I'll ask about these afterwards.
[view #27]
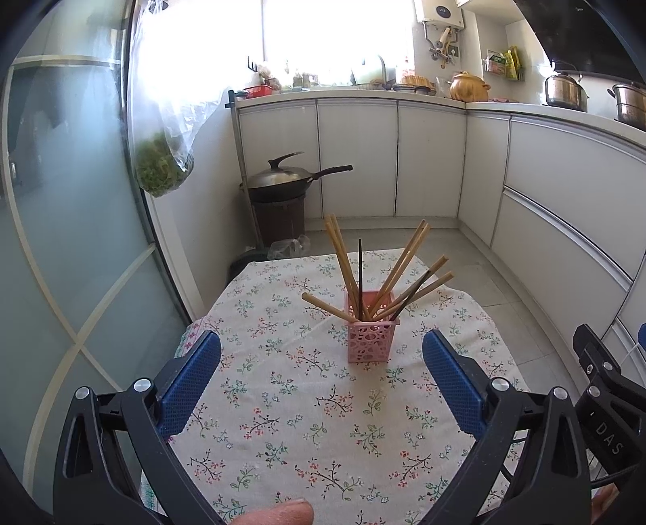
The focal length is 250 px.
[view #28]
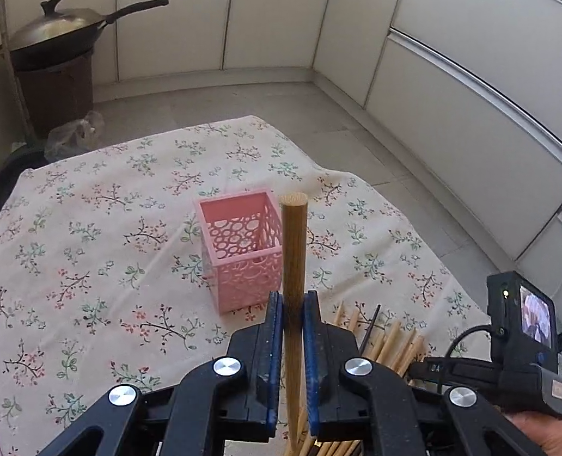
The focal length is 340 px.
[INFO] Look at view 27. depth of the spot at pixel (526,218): 72.4 centimetres
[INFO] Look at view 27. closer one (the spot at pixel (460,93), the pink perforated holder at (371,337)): the pink perforated holder at (371,337)
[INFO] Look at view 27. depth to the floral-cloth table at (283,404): 32.7 centimetres
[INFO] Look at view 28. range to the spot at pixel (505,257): 77.5 centimetres
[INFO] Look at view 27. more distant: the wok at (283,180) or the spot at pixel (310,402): the wok at (283,180)
